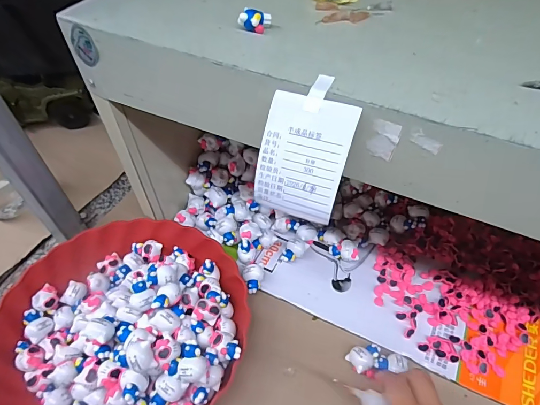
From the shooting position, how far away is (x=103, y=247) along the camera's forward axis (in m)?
0.445

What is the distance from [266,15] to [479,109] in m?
0.150

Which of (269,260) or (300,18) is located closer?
(300,18)

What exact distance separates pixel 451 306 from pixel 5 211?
0.591 meters

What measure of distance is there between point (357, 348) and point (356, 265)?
10.3 cm

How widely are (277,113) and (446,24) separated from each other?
15.2 cm

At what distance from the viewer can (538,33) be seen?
0.253 m

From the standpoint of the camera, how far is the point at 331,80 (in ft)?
0.704

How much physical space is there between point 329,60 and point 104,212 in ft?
1.349

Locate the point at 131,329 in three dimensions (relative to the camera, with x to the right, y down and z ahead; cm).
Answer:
(-12.8, 11.8, 33.9)

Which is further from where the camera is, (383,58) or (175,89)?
(175,89)

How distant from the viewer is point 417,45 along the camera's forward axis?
241 millimetres

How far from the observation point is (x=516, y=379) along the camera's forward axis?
1.146 feet

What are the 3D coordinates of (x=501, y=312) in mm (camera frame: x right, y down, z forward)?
(257, 123, 393)

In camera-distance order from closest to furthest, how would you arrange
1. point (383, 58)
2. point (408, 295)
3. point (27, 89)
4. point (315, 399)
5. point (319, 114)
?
point (319, 114)
point (383, 58)
point (315, 399)
point (408, 295)
point (27, 89)

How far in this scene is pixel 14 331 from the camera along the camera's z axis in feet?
1.223

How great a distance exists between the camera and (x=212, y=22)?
262 mm

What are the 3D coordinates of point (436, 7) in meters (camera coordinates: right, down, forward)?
(0.128, -0.150, 0.277)

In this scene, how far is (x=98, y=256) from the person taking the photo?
44.3cm

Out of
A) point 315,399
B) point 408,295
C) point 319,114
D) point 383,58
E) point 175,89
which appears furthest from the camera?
point 408,295

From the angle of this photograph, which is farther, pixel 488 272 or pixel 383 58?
pixel 488 272

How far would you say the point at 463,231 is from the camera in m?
0.455

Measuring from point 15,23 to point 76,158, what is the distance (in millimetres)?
188
